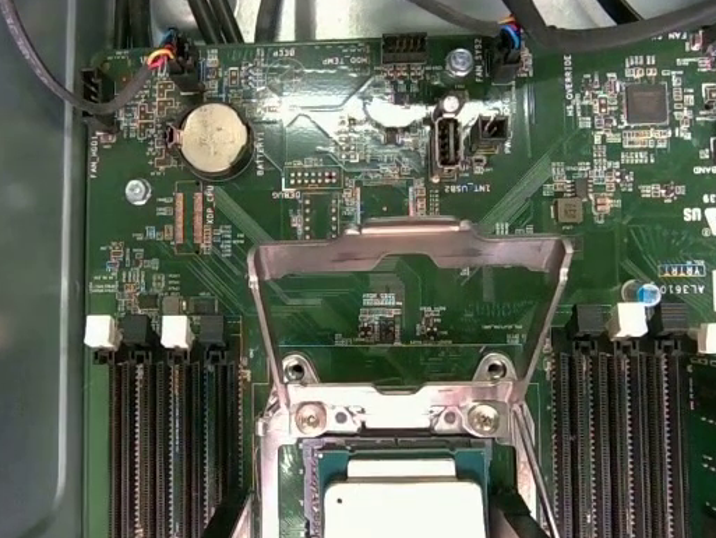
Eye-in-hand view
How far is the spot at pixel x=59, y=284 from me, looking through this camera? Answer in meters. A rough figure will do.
Approx. 0.15 m.
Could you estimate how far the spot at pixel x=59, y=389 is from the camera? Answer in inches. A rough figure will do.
Approx. 6 in.
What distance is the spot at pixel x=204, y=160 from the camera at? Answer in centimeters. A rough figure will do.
Approx. 15 cm.
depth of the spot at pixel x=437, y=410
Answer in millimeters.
Approx. 149 mm.
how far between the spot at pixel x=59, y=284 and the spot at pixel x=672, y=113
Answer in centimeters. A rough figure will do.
Approx. 18 cm.
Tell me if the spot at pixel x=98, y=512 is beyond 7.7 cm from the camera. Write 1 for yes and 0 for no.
1
